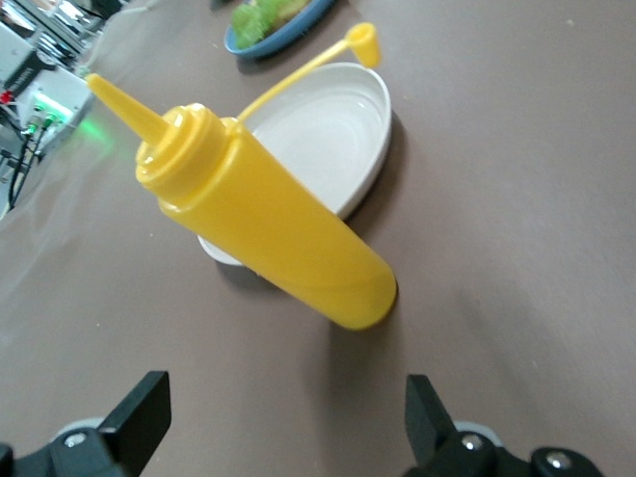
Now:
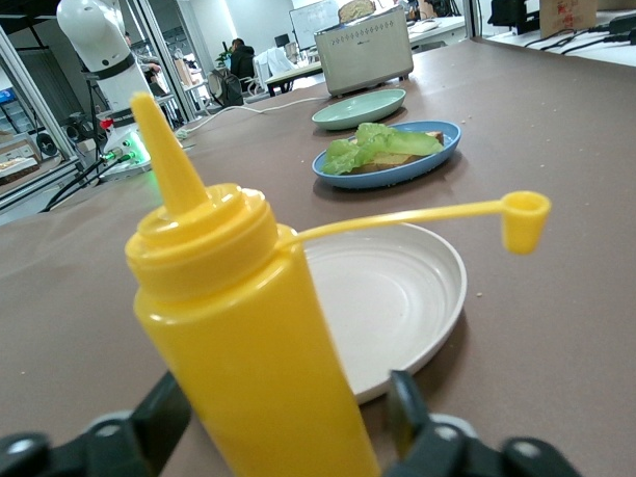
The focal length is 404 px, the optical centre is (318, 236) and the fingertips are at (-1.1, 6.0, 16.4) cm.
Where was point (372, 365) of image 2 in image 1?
[344, 189]
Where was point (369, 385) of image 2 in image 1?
[346, 204]
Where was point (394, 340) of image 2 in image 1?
[354, 165]
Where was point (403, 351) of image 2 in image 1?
[363, 169]
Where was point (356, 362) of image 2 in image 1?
[332, 192]
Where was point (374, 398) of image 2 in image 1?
[352, 212]
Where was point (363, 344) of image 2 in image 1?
[332, 179]
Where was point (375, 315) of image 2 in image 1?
[333, 153]
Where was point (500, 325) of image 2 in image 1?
[425, 115]
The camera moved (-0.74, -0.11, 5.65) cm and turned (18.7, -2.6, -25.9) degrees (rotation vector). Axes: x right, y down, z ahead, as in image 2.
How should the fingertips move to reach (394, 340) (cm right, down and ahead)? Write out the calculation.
Match in image 1: (354, 165)
Lens distortion: small
Without the rotation = (354, 165) rotated by (-18.7, 2.6, 25.9) degrees = (370, 321)
Disparity in x = 370 − 394 = -24 px
Pixels from centre = 370 − 318 = 52 px
Depth = (focal length × move right − pixels from centre × move ahead) ÷ disparity = (404 × (-0.74) − 52 × 5.65) ÷ (-24) = (-298.96 − 293.8) ÷ (-24) = -592.76 ÷ (-24) = 24.7 cm
Right of the camera = (x − centre x) × depth ÷ focal length = (394 − 318) × 24.7 ÷ 404 = 4.6 cm
Down from the camera = (y − centre y) × depth ÷ focal length = (340 − 236) × 24.7 ÷ 404 = 6.4 cm
Offset = (right, down, depth) − fingertips = (4.6, 6.4, 24.7) − (-1.1, 6.0, 16.4) = (5.7, 0.4, 8.3) cm
Between the fingers? no
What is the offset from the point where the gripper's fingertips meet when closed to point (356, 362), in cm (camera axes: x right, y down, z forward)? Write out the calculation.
Match in image 1: (332, 192)
Lens distortion: small
Without the rotation = (332, 192) rotated by (-18.7, 2.6, 25.9) degrees = (339, 336)
Disparity in y = 336 − 362 = -26 px
Pixels from centre = 336 − 236 = 100 px
Depth = (focal length × move down − pixels from centre × move ahead) ÷ disparity = (404 × (-0.11) − 100 × 5.65) ÷ (-26) = (-44.44 − 565) ÷ (-26) = -609.44 ÷ (-26) = 23.4 cm
Right of the camera = (x − centre x) × depth ÷ focal length = (356 − 318) × 23.4 ÷ 404 = 2.2 cm
Down from the camera = (y − centre y) × depth ÷ focal length = (362 − 236) × 23.4 ÷ 404 = 7.3 cm
Offset = (right, down, depth) − fingertips = (2.2, 7.3, 23.4) − (-1.1, 6.0, 16.4) = (3.3, 1.3, 7.0) cm
Between the fingers? no
